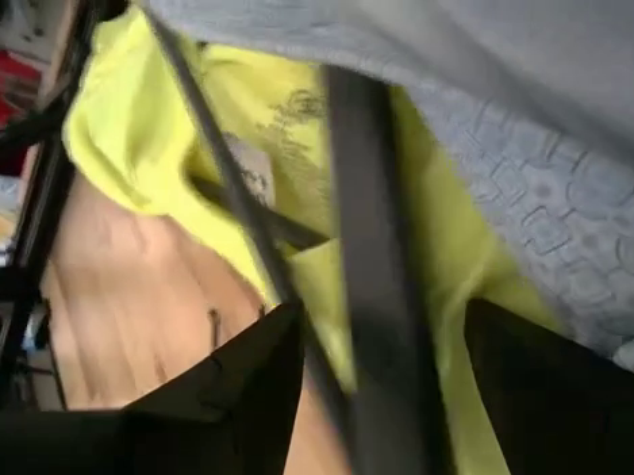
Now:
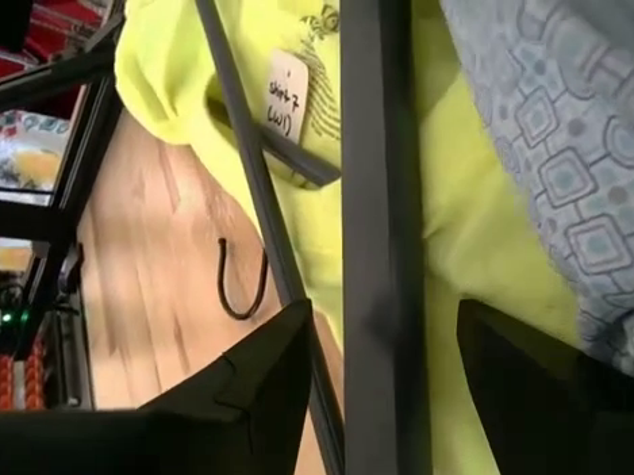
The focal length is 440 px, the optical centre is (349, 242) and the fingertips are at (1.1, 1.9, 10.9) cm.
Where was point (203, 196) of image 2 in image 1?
[176, 243]
